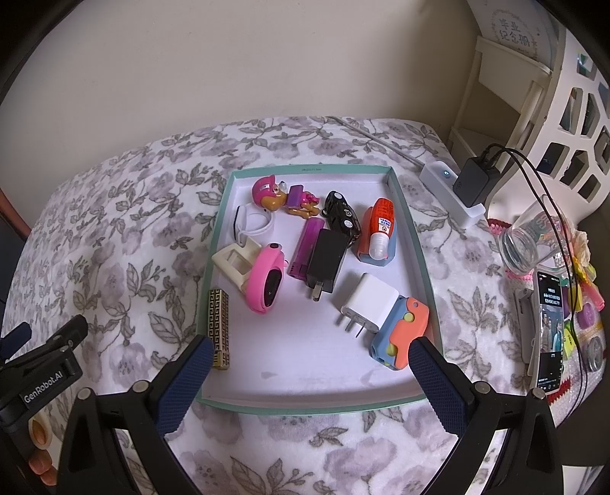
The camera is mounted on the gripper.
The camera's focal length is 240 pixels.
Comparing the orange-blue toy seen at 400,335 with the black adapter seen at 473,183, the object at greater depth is the black adapter.
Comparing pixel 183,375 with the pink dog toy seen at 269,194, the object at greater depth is the pink dog toy seen at 269,194.
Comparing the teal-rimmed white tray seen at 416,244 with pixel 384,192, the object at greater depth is pixel 384,192.
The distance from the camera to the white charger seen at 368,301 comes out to 21 cm.
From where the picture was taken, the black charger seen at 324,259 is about 22 cm away.
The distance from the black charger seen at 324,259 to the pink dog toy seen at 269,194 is 10 cm.
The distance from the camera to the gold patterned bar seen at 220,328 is 21 cm.
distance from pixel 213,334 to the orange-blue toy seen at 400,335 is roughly 18 cm
